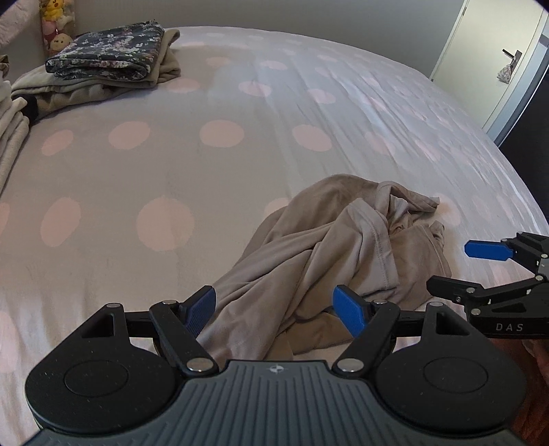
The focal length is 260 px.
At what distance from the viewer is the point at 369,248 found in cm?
23.9

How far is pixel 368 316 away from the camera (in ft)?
0.33

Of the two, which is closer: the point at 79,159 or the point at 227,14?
the point at 79,159

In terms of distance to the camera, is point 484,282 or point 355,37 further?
point 355,37

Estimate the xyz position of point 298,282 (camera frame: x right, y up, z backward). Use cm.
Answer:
(2.0, -4.7, -22.3)

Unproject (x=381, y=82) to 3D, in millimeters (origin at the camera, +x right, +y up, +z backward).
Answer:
(353, 490, -697)

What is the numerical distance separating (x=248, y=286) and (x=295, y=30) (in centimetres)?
196.7

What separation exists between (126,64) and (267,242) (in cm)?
41.3

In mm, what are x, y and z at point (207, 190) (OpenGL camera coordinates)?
(-84, 47, -303)

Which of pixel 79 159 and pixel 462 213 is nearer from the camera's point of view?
pixel 79 159

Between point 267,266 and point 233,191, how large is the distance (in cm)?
12.3

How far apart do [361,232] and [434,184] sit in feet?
0.94

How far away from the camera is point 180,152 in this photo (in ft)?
1.09

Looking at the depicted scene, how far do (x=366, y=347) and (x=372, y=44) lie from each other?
2.29 m

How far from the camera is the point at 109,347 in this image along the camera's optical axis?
5.9cm

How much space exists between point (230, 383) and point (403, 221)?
28.9 cm

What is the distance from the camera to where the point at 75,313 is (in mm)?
187

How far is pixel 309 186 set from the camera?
340 mm

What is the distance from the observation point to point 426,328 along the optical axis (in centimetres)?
7.1

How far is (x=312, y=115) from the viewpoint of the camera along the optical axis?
453 millimetres

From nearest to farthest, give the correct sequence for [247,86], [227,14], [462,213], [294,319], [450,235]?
[294,319] < [450,235] < [462,213] < [247,86] < [227,14]

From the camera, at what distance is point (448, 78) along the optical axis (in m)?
1.65

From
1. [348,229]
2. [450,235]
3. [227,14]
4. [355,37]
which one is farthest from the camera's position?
[355,37]
